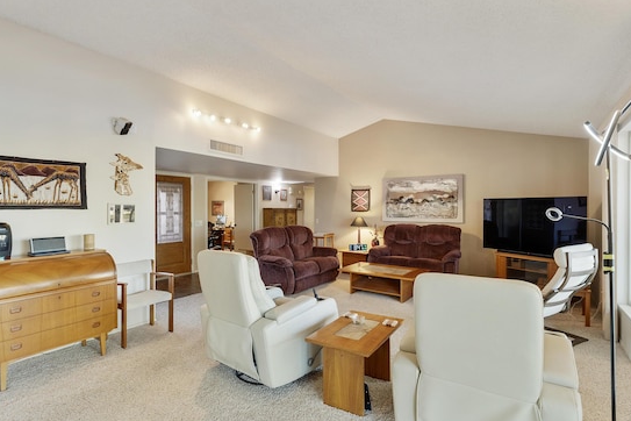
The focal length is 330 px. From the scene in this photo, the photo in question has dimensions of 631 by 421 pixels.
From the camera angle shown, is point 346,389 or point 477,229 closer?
point 346,389

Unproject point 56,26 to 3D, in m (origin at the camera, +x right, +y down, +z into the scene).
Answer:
(-2.27, -1.62, 3.12)

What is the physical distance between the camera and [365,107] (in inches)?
231

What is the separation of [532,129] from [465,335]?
4590 millimetres

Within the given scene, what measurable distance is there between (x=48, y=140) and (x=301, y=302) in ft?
9.09

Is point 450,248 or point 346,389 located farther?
point 450,248

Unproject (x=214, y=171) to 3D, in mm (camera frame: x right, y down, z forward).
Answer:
(-1914, -733, 6490)

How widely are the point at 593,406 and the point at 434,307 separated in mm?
1676

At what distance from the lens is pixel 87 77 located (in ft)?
11.4

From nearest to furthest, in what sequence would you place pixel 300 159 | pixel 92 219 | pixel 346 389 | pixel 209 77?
pixel 346 389 < pixel 92 219 < pixel 209 77 < pixel 300 159

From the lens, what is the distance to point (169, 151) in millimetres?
4393

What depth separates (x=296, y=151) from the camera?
627cm

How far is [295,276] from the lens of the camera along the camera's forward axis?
507 centimetres

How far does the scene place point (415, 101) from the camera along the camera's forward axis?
4.53 m

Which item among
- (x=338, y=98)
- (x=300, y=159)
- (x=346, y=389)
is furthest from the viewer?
(x=300, y=159)

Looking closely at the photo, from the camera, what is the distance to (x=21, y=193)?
304 centimetres

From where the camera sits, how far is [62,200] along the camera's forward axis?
3.28 meters

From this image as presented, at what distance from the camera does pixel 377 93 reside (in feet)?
14.9

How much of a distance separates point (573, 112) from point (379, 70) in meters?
2.16

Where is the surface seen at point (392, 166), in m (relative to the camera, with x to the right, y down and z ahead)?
(1.60, -0.90, 6.86)

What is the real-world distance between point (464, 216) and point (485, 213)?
67 centimetres

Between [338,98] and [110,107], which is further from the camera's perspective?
[338,98]

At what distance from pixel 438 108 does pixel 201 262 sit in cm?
384
